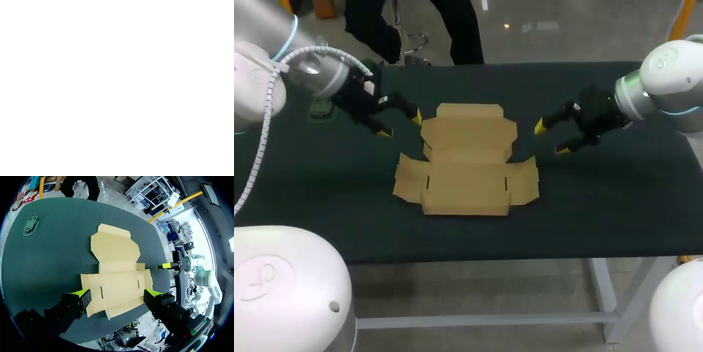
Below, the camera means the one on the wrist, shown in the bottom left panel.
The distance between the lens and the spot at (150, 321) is 140.0 centimeters.
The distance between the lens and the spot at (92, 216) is 31.0 centimeters.
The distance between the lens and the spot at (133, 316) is 29.9 centimeters.
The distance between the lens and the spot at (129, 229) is 43.5 centimeters.
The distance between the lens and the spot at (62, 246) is 21.6 centimeters.
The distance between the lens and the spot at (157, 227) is 299.1 centimeters.
